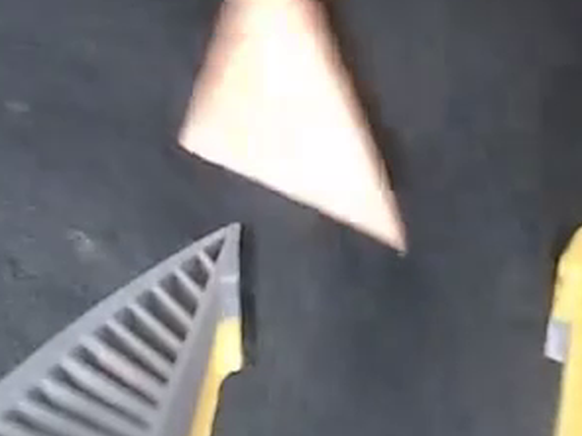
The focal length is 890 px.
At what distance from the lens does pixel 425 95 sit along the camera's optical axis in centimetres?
13.5

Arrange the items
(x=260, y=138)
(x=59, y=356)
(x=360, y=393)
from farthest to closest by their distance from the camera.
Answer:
(x=360, y=393) > (x=260, y=138) > (x=59, y=356)

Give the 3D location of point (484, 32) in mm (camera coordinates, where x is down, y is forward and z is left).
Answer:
(-27, 129, -28)

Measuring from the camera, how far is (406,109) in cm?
13.6

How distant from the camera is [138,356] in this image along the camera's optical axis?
0.104 metres

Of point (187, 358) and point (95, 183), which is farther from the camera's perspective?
point (95, 183)

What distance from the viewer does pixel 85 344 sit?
105 mm

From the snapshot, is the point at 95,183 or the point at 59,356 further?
the point at 95,183

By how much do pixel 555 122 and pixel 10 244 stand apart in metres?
0.090

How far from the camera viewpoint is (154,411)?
3.76 inches

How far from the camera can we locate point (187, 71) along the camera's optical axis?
13.3cm

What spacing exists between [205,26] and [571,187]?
0.064 m

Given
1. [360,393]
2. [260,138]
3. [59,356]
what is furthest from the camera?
[360,393]

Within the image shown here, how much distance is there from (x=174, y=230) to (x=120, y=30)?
3.6 cm

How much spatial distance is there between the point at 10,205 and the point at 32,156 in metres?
0.010

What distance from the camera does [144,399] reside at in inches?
3.82

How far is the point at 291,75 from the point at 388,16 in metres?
0.017

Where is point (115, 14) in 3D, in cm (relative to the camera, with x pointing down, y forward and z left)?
(-2.9, 12.8, 2.6)

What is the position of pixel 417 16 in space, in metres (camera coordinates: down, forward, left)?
(-0.029, 0.128, -0.018)

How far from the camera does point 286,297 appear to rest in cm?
15.6

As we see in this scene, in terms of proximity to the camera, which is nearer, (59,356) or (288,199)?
(59,356)

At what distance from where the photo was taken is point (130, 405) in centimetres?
9.6
